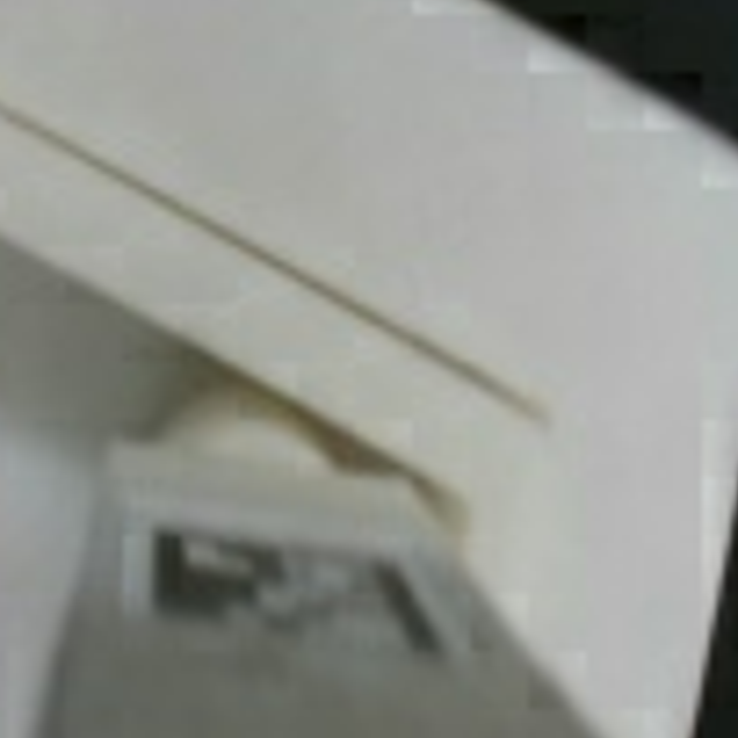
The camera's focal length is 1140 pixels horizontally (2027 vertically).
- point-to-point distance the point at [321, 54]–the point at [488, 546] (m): 0.033
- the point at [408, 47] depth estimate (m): 0.113
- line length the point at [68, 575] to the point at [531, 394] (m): 0.059
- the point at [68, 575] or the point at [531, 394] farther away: point at [68, 575]
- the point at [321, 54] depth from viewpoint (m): 0.112
